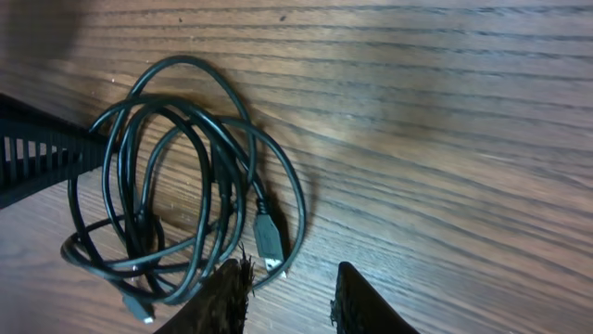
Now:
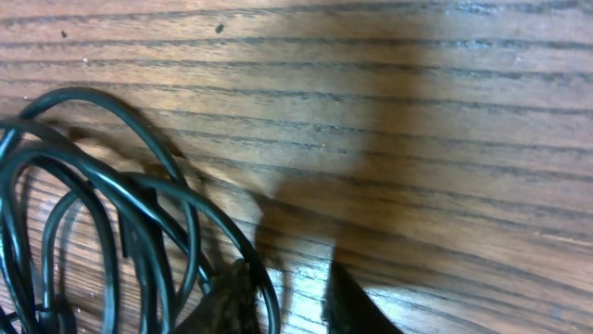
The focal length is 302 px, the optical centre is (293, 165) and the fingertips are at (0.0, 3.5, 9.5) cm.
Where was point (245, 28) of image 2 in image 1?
[298, 18]
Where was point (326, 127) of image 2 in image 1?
[345, 82]
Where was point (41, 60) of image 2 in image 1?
[162, 37]
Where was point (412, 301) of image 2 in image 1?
[396, 202]
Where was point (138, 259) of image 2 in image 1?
[220, 176]
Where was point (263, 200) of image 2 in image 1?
[301, 131]
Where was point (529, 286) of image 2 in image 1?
[471, 190]
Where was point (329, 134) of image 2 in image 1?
[347, 87]
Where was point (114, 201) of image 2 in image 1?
[207, 133]
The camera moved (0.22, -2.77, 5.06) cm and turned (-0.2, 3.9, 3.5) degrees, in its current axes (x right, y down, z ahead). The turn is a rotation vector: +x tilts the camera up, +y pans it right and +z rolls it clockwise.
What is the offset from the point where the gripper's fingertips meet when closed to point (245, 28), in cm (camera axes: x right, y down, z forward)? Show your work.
Same point in image 1: (298, 18)
Lens distortion: small
With the camera's turn undone = (298, 18) rotated by (0.2, -3.9, -3.5) degrees = (268, 17)
Shift in x = 268 - 245 = 23 px
Pixels from centre = 268 - 293 = -25 px
Depth = (focal length × move right - pixels from centre × move ahead) / shift = (302 × 0.22 - (-25) × 5.06) / 23 = (66.44 - (-126.5)) / 23 = 192.94 / 23 = 8.4 cm
Right of the camera = (x - centre x) × depth / focal length = (245 - 293) × 8.4 / 302 = -1.3 cm
Down from the camera = (y - centre y) × depth / focal length = (28 - 165) × 8.4 / 302 = -3.8 cm
From the fingertips = (right, down, depth) - fingertips = (-1.3, -3.8, 8.4) - (0.0, 3.5, 9.5) = (-1.3, -7.3, -1.1) cm
Is that point where the fingertips would close? no
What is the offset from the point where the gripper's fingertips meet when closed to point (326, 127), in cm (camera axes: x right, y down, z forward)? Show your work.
Same point in image 1: (345, 82)
Lens distortion: small
With the camera's turn undone = (345, 82) rotated by (0.2, -3.9, -3.5) degrees = (319, 79)
Shift in y = 79 - 127 = -48 px
Pixels from centre = 79 - 165 = -86 px
Depth = (focal length × move down - pixels from centre × move ahead) / shift = (302 × (-2.77) - (-86) × 5.06) / (-48) = (-836.54 - (-435.16)) / (-48) = -401.38 / (-48) = 8.4 cm
Right of the camera = (x - centre x) × depth / focal length = (326 - 293) × 8.4 / 302 = 0.9 cm
Down from the camera = (y - centre y) × depth / focal length = (127 - 165) × 8.4 / 302 = -1.1 cm
From the fingertips = (right, down, depth) - fingertips = (0.9, -1.1, 8.4) - (0.0, 3.5, 9.5) = (0.9, -4.6, -1.1) cm
Is that point where the fingertips would close? no
